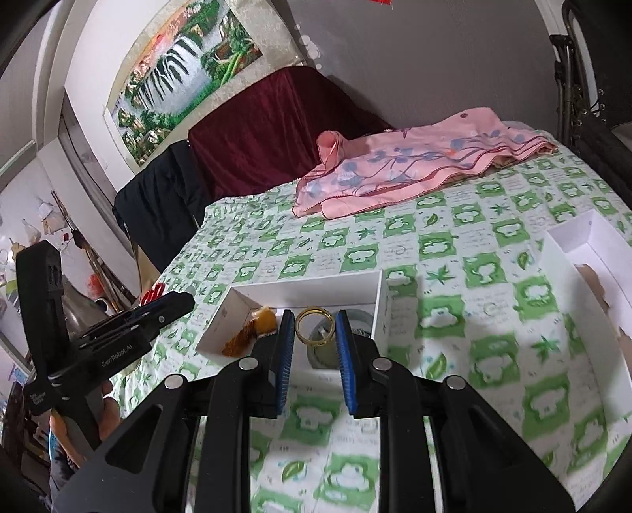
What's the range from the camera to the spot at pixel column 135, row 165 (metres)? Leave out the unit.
1.05
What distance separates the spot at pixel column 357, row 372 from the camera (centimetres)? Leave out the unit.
8
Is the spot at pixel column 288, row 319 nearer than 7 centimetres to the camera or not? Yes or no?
No.
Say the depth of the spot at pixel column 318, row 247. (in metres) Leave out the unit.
0.35
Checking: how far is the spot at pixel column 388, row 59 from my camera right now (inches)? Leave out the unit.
19
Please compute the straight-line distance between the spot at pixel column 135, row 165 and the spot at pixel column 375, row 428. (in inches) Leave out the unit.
61
